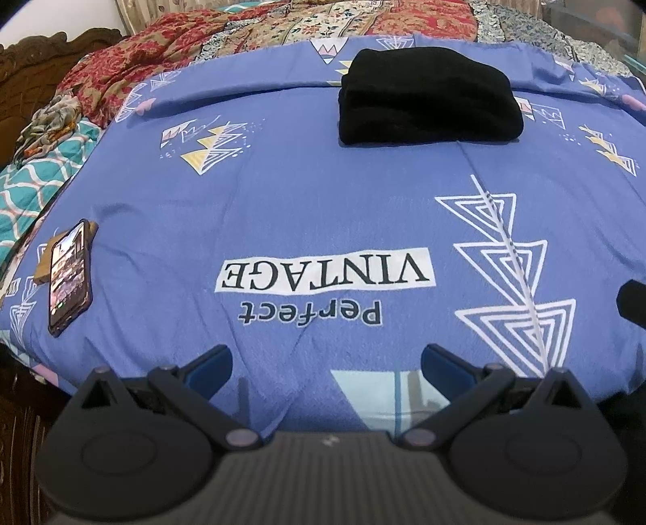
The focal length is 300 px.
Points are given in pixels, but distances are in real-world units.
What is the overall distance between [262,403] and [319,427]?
38 mm

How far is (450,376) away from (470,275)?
0.110 metres

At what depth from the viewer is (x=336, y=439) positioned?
59 millimetres

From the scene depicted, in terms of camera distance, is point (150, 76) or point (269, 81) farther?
point (150, 76)

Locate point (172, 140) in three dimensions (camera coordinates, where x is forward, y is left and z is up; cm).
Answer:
(41.7, 26.8, 23.1)

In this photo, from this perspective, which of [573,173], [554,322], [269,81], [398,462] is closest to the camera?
[398,462]

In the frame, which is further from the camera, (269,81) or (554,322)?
(269,81)

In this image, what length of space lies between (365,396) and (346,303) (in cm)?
6.5

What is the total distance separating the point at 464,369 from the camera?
4.06 inches

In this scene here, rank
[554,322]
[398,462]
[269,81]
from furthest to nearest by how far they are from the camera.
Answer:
[269,81] > [554,322] > [398,462]

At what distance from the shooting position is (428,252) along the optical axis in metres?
0.219

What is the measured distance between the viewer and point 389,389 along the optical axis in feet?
0.545

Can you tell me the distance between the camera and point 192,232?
0.267m

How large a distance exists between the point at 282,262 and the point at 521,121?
1.042 feet

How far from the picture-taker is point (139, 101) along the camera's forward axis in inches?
21.16

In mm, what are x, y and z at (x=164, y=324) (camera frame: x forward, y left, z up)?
(206, 129, -36)

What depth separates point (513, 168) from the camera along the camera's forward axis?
262mm

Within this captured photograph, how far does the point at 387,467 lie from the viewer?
0.050m

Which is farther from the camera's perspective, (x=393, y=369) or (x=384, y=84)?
(x=384, y=84)

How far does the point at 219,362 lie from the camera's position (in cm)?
12.3

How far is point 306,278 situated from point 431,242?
10.0 cm

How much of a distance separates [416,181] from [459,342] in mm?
166

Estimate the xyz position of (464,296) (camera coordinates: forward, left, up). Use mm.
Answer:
(191, -92, -13)
